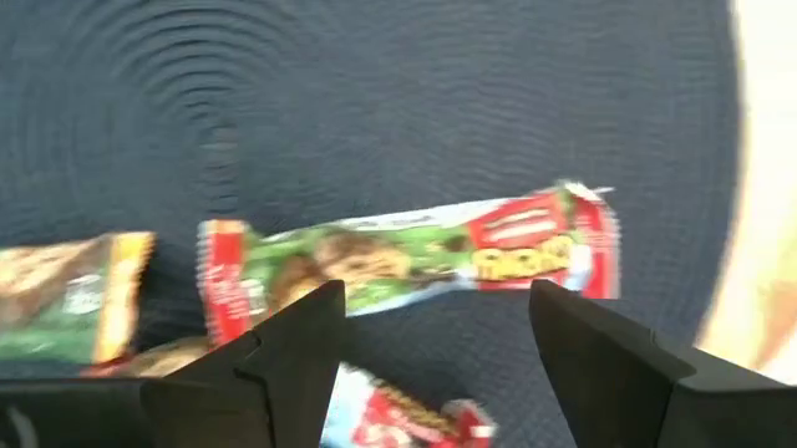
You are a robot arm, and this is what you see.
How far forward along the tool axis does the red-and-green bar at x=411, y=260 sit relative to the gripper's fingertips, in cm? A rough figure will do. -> About 2 cm
